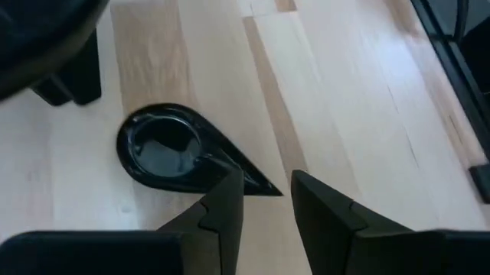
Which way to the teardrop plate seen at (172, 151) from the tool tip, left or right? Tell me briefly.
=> I'd say left.
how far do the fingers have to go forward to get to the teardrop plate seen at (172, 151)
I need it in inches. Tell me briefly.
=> 1.4 inches.
